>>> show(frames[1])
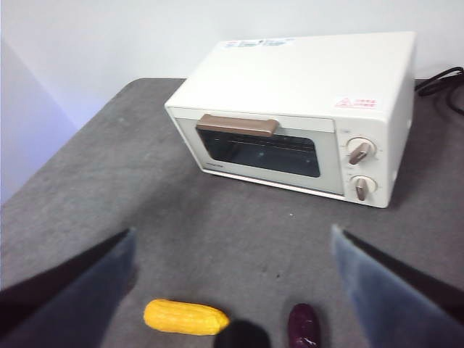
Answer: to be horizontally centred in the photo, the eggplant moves left.
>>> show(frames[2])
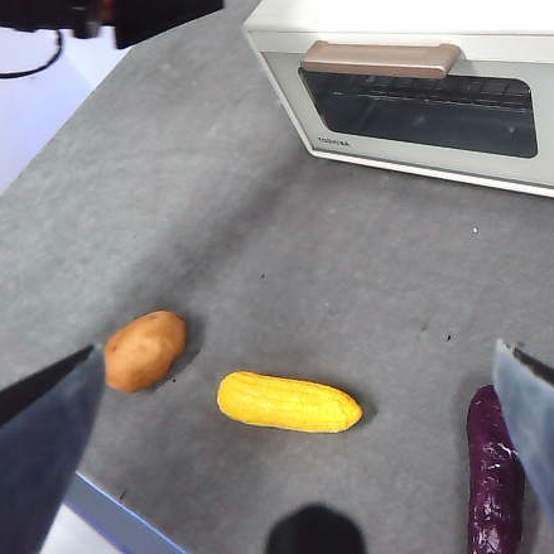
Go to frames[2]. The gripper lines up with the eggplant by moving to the right.
